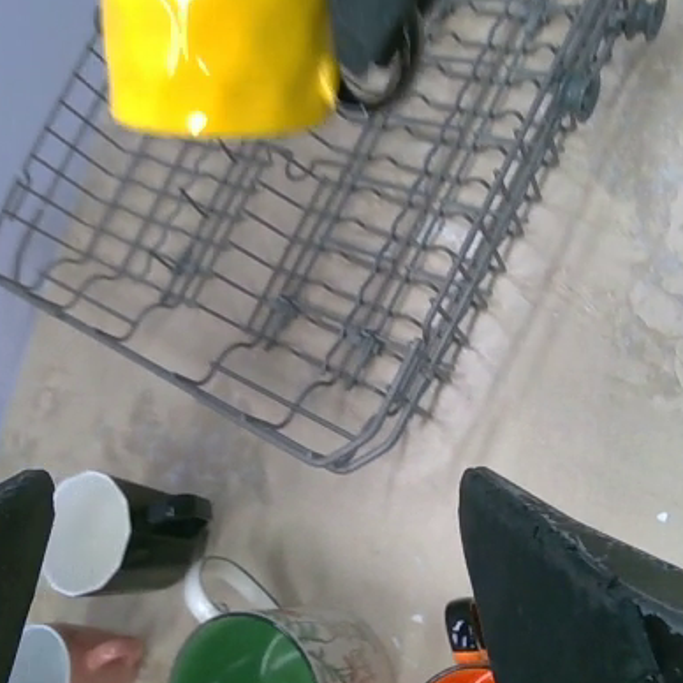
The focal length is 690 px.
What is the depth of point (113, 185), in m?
0.727
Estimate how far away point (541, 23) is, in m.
0.533
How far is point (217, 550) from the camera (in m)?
0.542
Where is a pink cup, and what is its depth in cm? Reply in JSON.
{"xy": [69, 671], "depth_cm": 47.0}
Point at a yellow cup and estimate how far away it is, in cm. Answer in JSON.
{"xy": [219, 43], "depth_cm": 22.4}
